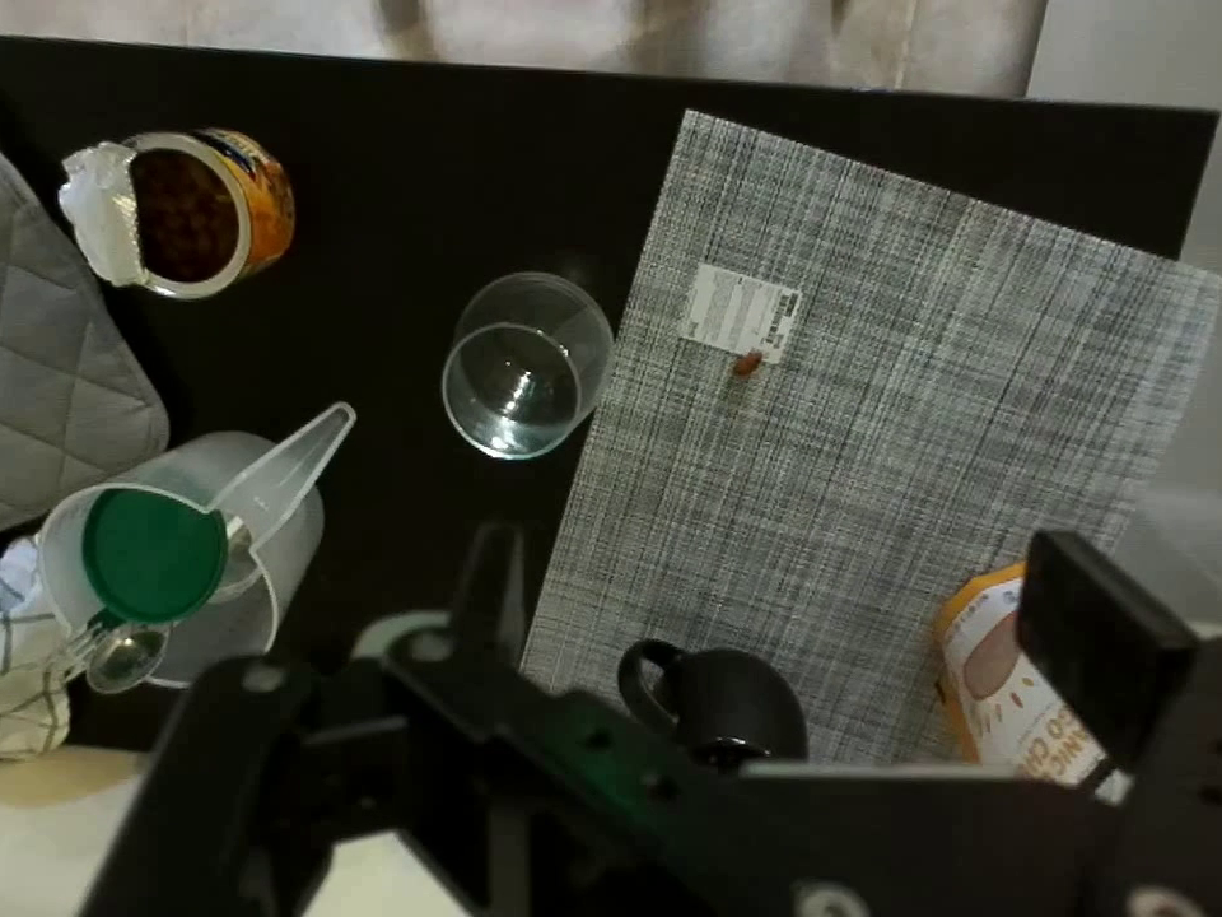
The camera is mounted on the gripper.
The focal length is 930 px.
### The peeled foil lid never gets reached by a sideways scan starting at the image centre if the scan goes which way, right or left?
Right.

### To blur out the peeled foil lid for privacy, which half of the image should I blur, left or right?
Left.

